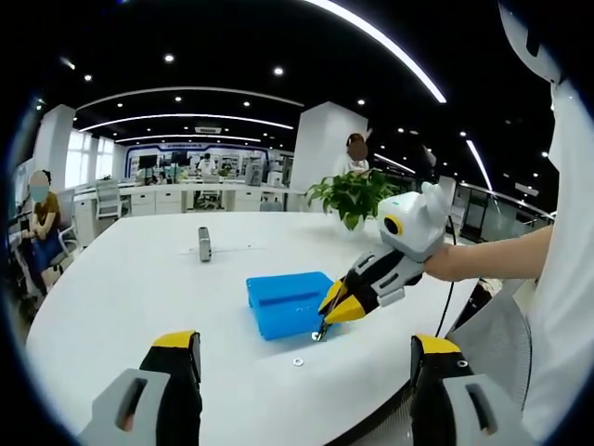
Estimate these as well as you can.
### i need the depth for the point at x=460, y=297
45.5 centimetres

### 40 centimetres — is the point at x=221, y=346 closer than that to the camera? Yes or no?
yes

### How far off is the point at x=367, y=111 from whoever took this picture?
294.8 centimetres

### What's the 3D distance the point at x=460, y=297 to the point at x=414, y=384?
59.1 centimetres

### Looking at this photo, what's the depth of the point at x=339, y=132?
293.2 centimetres

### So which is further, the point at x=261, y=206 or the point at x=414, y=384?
the point at x=261, y=206

